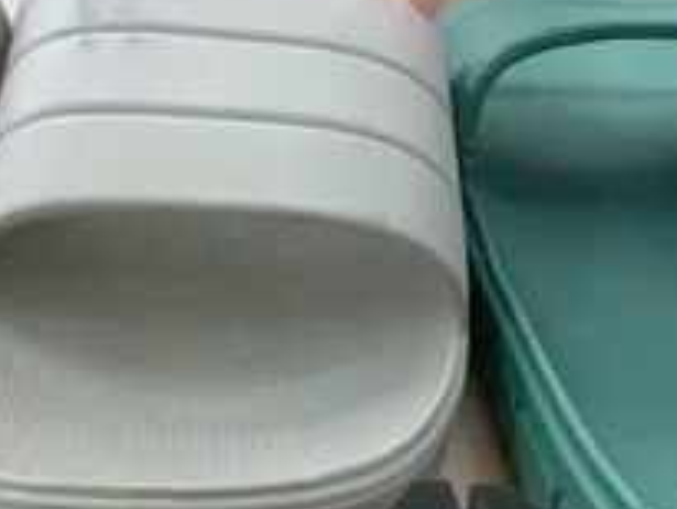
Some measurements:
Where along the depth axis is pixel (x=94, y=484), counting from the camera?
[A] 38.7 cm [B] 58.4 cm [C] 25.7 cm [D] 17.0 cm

[D]

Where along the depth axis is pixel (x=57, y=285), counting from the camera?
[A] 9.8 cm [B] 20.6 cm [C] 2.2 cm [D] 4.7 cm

[B]

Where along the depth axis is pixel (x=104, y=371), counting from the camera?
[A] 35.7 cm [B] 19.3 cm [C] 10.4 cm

[B]

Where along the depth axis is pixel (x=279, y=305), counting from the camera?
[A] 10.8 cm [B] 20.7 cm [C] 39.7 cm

[B]

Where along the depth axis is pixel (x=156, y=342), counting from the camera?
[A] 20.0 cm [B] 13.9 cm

[A]

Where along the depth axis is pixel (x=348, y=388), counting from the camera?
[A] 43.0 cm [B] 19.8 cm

[B]

